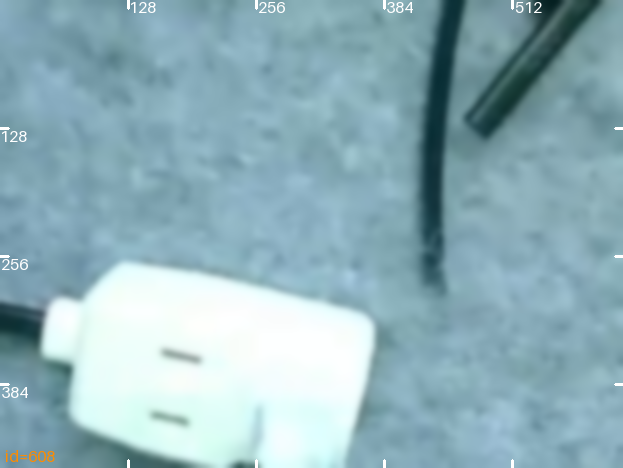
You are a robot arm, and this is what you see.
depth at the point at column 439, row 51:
0.159 metres
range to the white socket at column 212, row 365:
0.161 metres
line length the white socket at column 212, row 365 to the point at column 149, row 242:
0.028 metres
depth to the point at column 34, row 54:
0.168 metres
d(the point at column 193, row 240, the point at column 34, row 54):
0.041 metres
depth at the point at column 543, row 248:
0.167 metres
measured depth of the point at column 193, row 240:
0.174 metres
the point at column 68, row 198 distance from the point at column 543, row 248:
0.085 metres
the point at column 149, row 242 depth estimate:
0.175 metres
